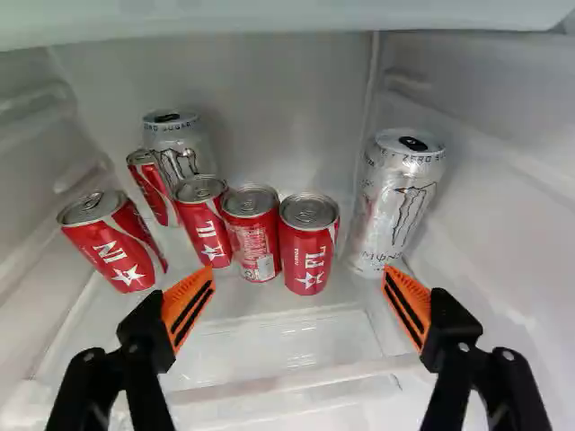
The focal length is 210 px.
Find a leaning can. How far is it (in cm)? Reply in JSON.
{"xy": [111, 241], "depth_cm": 19.5}
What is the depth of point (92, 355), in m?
0.100
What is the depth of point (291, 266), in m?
0.215
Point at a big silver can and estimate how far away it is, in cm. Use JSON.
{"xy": [395, 202], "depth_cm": 18.2}
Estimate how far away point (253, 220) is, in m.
0.193
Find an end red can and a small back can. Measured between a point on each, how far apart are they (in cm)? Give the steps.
End red can: pixel (308, 248), depth ≈ 19.2 cm
Small back can: pixel (154, 186), depth ≈ 27.6 cm
Difference in the image plane ≈ 20.7 cm
Depth difference = 27.6 − 19.2 = 8.4 cm
Straight-line distance = √(difference in the image plane² + depth difference²) = √(20.7² + 8.4²) = 22.3 cm
